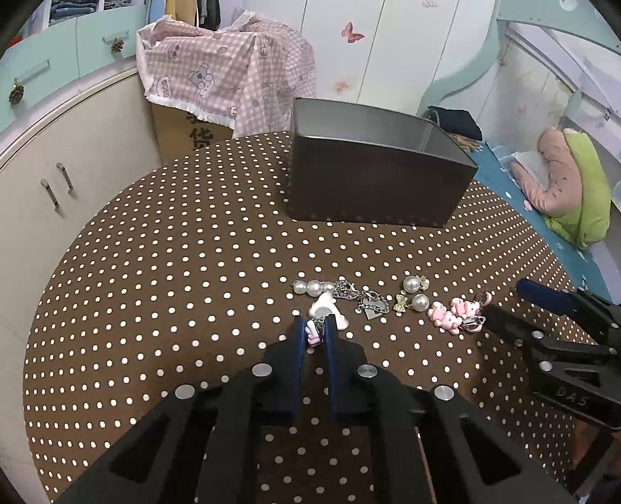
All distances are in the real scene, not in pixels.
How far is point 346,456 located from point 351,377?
0.060 meters

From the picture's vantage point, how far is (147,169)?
82.6 cm

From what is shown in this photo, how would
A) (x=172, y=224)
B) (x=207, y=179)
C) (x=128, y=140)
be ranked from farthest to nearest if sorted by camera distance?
(x=128, y=140) → (x=207, y=179) → (x=172, y=224)

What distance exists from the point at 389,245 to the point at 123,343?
0.195 metres

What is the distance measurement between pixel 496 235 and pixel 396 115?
166 mm

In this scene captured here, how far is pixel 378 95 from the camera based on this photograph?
1263 millimetres

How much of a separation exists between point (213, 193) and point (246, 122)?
22.84 inches

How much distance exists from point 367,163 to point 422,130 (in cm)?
12.6

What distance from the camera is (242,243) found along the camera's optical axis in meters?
0.169

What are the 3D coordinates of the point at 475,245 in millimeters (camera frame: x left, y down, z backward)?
(-155, -7, -200)

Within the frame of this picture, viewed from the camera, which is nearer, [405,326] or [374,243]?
[405,326]

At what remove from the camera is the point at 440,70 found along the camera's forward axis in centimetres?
104.3

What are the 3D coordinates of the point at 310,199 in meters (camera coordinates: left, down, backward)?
(0.000, -0.037, -0.175)

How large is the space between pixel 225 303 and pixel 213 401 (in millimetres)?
77

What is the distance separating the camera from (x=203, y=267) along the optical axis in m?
0.153

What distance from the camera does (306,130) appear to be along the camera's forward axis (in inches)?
8.70

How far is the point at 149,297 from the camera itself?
132 millimetres

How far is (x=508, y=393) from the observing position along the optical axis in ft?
0.362

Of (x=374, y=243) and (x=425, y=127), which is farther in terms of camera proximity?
(x=425, y=127)

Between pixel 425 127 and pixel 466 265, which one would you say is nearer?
pixel 466 265

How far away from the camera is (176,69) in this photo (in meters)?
0.574

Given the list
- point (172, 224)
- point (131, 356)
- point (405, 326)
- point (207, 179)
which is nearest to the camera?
point (131, 356)

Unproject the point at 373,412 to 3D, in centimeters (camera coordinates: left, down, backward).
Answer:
(-1.8, 4.8, -6.2)
